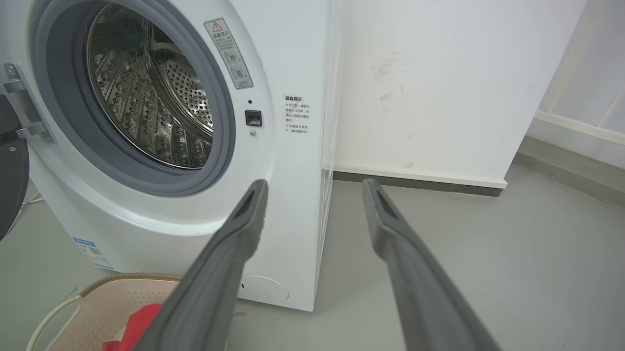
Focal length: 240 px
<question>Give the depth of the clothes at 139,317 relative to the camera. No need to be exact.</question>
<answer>Depth: 46 centimeters.</answer>
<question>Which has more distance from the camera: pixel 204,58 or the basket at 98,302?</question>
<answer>The basket at 98,302 is the more distant one.</answer>
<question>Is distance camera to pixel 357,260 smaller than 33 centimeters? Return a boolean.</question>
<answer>False</answer>
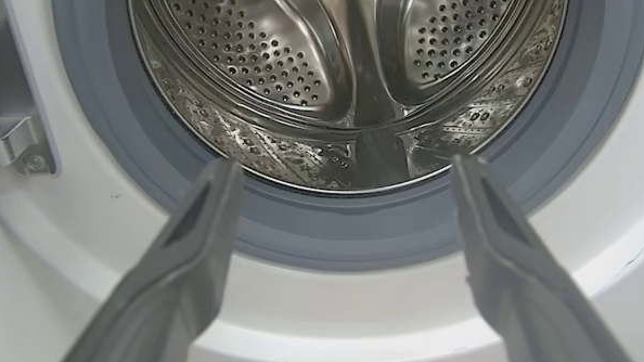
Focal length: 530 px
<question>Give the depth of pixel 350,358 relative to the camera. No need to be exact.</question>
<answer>Depth: 44 centimeters.</answer>
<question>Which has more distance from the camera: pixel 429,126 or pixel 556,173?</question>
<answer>Pixel 429,126 is the more distant one.</answer>
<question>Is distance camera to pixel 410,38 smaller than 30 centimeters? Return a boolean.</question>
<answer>False</answer>
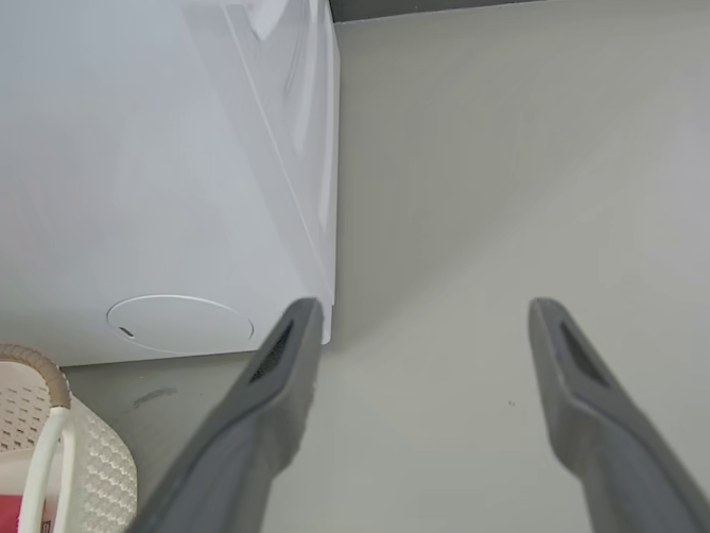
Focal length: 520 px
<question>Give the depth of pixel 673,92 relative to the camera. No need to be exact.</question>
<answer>Depth: 65 centimeters.</answer>
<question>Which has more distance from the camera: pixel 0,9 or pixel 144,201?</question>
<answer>Pixel 144,201 is the more distant one.</answer>
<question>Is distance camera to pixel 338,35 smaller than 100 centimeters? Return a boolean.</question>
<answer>True</answer>
